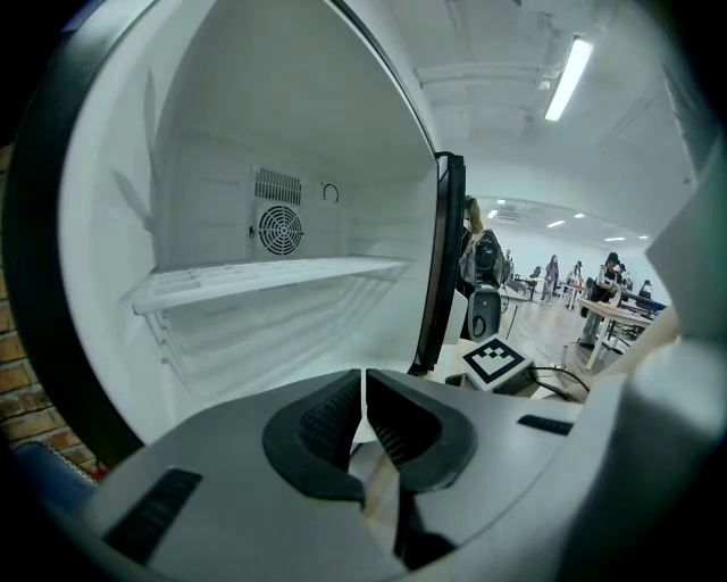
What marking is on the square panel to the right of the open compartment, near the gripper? It has a black-and-white blocky pattern, like a printed square marker.
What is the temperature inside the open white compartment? Can't tell from the photo
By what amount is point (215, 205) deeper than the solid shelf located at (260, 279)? 7.0cm.
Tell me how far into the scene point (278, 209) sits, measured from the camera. 24.7cm.
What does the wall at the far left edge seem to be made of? Brick
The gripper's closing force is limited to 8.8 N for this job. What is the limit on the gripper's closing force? The closing force is limited to 8.8 N.
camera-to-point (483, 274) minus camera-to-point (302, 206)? 79.6cm.
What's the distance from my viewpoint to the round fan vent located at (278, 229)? 25.2cm.
